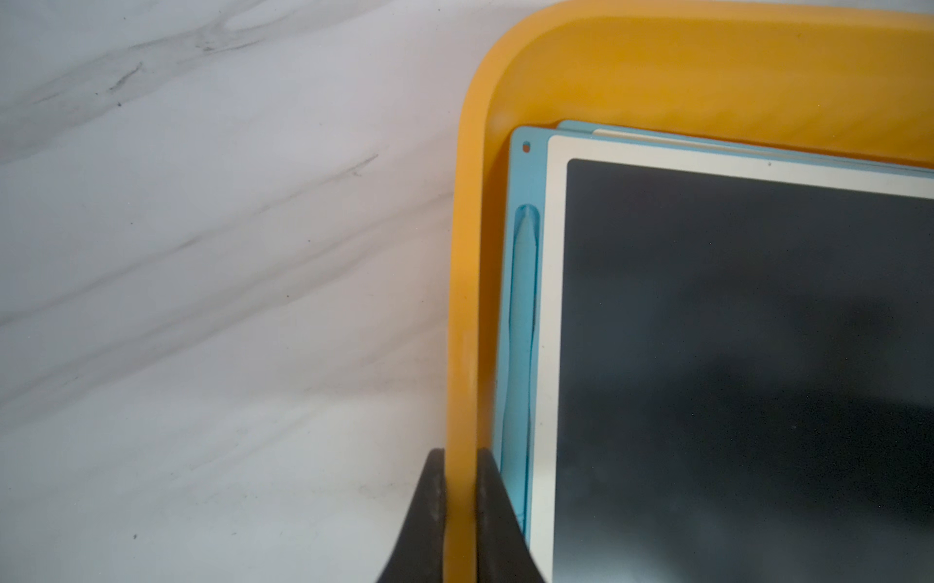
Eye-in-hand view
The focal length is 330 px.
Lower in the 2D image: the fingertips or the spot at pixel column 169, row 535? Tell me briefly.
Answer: In the 2D image, the spot at pixel column 169, row 535 appears lower than the fingertips.
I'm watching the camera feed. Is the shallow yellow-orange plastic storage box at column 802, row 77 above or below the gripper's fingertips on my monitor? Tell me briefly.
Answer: The shallow yellow-orange plastic storage box at column 802, row 77 appears above the gripper's fingertips in the image.
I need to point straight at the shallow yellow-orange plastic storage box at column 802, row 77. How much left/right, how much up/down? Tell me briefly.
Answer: 13.3 cm to the right and 9.8 cm up, roughly.
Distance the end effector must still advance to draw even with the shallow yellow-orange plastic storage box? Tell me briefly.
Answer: Roughly 8.6 cm ahead of the tips.
